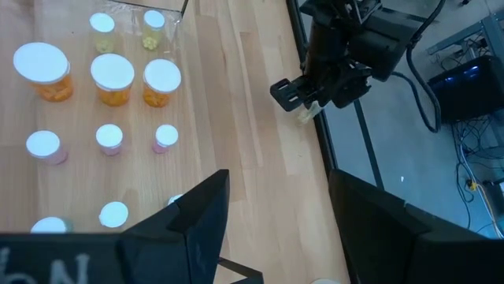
### Need the left-right offset of the pink bottle at pixel (x=44, y=149) wrt the fingertips.
Best guess: 8.5 in left.

### Along the direction of approach, how far does the pink bottle at pixel (x=44, y=149) lie ahead of the tips?
Roughly 5.4 in.

